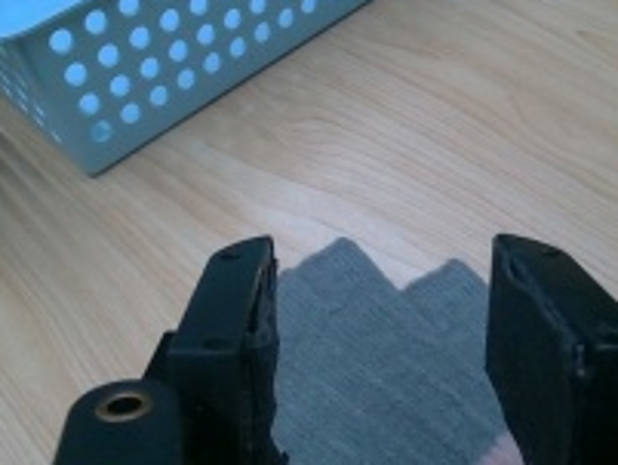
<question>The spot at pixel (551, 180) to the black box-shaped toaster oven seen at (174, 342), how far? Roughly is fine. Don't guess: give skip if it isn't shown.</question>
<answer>skip</answer>
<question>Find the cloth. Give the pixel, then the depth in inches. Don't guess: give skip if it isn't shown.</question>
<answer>(385, 383), 9 in</answer>
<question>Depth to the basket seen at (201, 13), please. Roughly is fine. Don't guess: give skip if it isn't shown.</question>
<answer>11 in</answer>
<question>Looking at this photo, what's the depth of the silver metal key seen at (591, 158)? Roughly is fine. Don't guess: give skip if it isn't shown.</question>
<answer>skip</answer>
